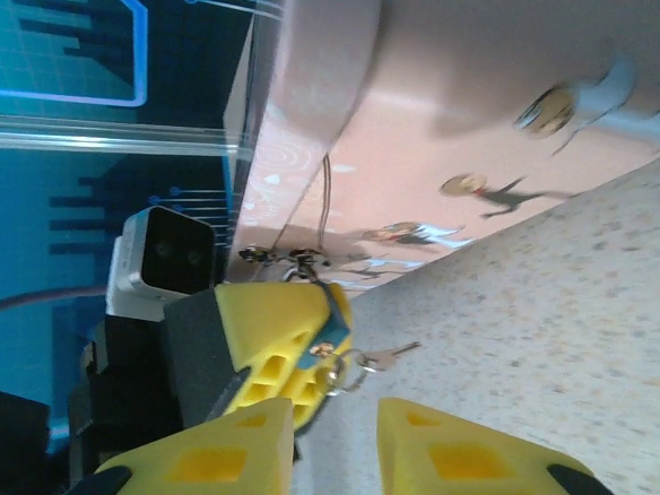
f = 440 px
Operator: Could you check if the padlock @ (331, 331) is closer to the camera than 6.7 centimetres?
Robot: no
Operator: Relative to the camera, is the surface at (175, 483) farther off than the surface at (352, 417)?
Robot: no
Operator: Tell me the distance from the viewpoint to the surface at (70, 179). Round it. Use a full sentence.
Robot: The surface at (70, 179) sits 78 centimetres from the camera.
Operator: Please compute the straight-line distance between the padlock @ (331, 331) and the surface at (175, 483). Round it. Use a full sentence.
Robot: Measured in 3D, the distance from the padlock @ (331, 331) to the surface at (175, 483) is 10 centimetres.
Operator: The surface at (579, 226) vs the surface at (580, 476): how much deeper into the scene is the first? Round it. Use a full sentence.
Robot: The additional distance from the camera to the surface at (579, 226), beyond the surface at (580, 476), is 12 centimetres.
